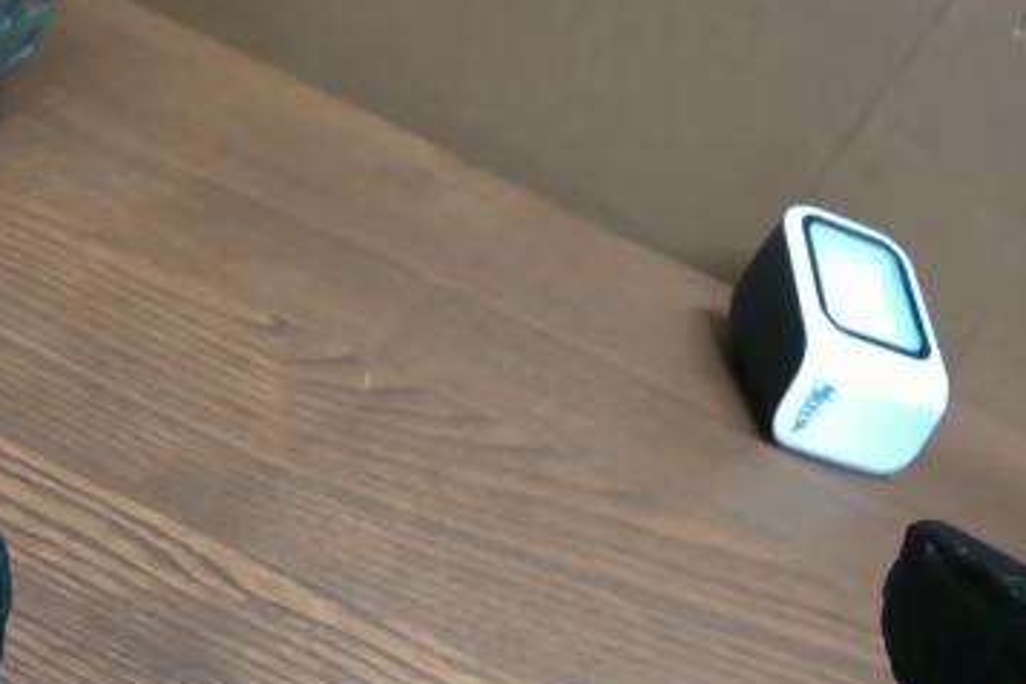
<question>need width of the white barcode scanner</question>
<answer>Around 0.120 m.</answer>
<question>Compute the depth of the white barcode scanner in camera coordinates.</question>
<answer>Around 0.465 m.</answer>
